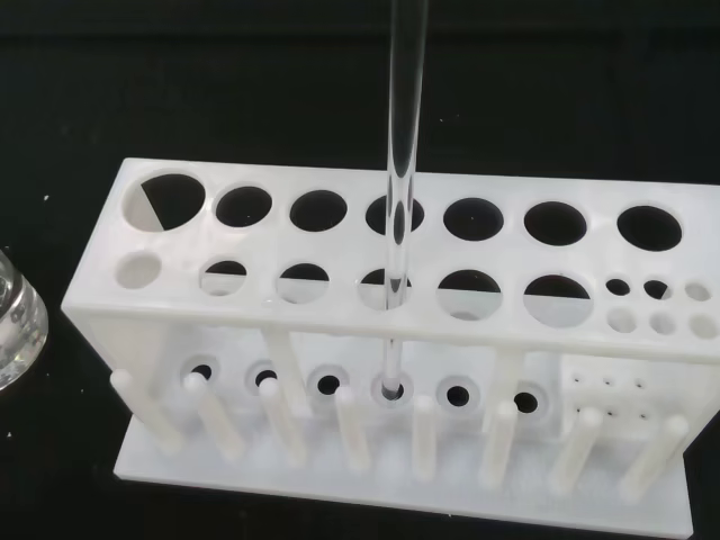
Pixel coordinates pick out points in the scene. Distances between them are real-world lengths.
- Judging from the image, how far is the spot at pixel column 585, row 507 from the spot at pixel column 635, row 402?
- 5 cm
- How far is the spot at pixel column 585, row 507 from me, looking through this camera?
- 27 cm
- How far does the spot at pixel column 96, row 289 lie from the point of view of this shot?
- 24 cm
